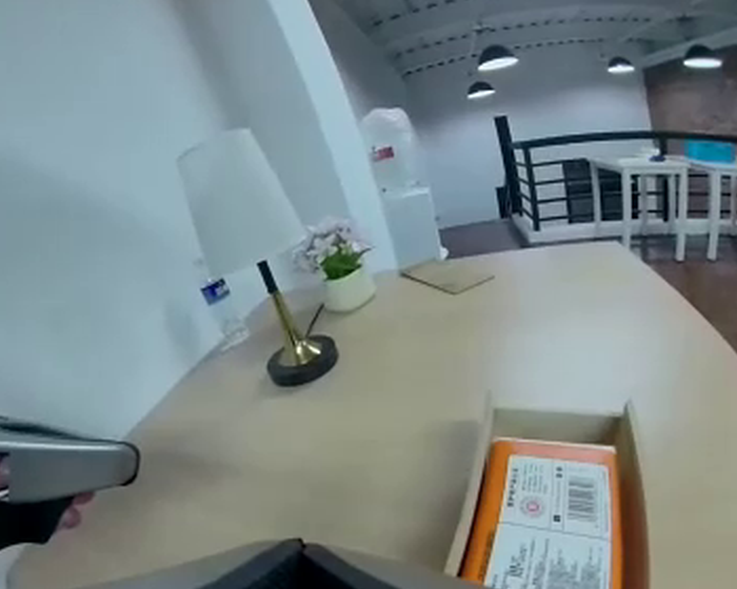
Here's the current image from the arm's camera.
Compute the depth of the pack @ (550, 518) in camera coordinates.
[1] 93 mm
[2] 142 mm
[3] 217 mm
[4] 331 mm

2

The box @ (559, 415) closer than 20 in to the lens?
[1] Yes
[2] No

1

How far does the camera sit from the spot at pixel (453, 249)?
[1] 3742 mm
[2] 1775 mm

1

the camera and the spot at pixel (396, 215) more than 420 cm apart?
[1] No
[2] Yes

1

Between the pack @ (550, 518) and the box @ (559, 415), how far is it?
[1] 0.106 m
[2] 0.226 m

1

